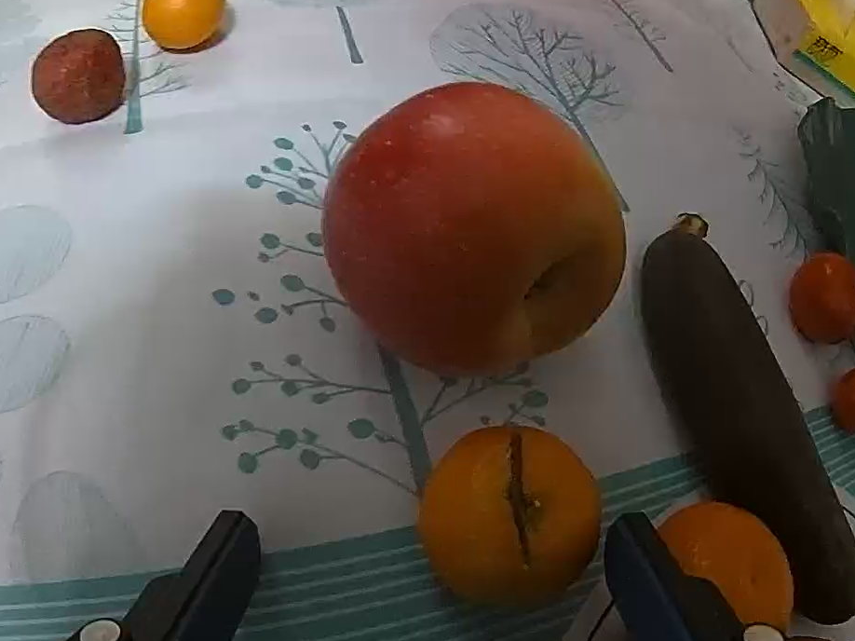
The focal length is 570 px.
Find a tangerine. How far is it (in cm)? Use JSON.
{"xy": [508, 513], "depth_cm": 10.7}
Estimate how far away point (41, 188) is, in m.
0.141
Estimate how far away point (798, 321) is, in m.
0.193
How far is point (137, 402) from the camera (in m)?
0.128
